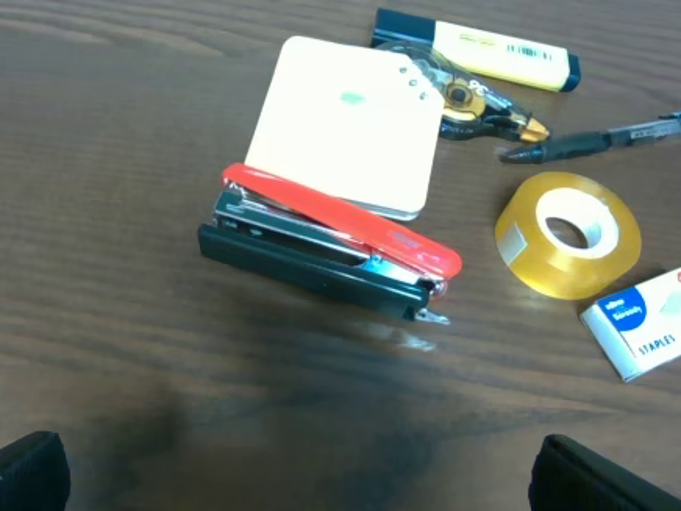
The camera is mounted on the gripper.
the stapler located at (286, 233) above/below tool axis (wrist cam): Up 0.2 centimeters.
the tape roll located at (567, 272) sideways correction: Right 11.0 centimeters.
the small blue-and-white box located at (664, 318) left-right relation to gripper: Right.
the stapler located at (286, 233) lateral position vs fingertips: Left 0.4 centimeters.
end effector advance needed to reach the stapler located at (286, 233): 11.5 centimeters.
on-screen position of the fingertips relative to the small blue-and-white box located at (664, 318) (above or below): Below.
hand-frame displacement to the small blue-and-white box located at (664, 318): Right 14.5 centimeters, then down 2.7 centimeters, then forward 10.1 centimeters.
